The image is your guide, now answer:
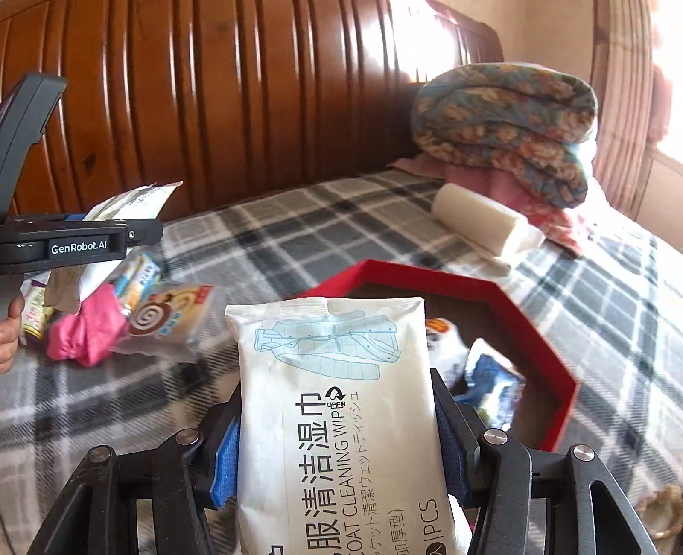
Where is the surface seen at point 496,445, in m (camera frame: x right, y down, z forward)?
(0.045, 0.050, 0.060)

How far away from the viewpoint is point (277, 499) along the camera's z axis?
0.061 meters

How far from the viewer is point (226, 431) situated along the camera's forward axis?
0.070m

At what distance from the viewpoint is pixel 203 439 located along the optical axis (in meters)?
0.065

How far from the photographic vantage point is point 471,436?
2.62 inches

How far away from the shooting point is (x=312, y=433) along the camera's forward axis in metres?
0.076

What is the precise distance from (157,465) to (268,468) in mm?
35

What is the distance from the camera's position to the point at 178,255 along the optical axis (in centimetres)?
33.1

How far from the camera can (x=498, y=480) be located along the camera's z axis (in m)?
0.047

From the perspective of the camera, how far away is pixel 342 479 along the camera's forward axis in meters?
0.067

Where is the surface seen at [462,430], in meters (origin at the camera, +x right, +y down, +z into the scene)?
(0.037, 0.048, 0.069)

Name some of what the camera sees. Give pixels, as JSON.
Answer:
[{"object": "white roll", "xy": [478, 224]}, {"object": "tall ribbed wooden headboard", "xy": [214, 94]}, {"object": "white coat-cleaning wipes pack", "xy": [333, 406]}, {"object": "red box", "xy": [564, 397]}, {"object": "folded floral quilt", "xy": [508, 124]}, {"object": "pink cloth", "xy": [86, 333]}]
